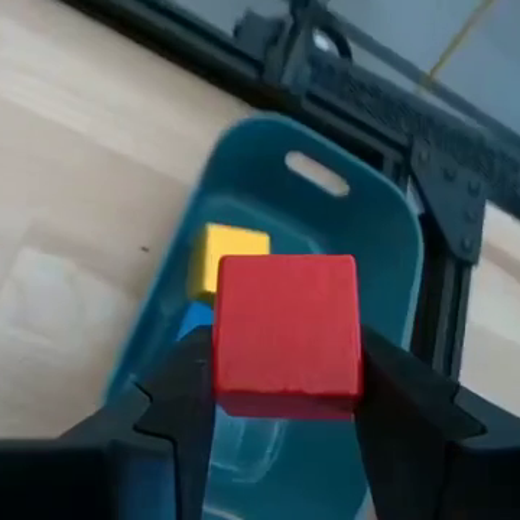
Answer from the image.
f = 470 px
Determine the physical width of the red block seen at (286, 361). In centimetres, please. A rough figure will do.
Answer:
The red block seen at (286, 361) has a width of 3cm.
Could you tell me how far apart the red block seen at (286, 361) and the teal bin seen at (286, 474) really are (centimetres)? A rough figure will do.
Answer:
The distance separating the red block seen at (286, 361) and the teal bin seen at (286, 474) is roughly 13cm.
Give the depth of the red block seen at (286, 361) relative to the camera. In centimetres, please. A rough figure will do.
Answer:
The distance between the lens and the red block seen at (286, 361) is 9cm.
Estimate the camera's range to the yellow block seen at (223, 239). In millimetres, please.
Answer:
Relative to the camera, the yellow block seen at (223, 239) sits at a depth of 202mm.
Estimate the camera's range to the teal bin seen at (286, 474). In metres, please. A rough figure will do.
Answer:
The depth of the teal bin seen at (286, 474) is 0.20m.
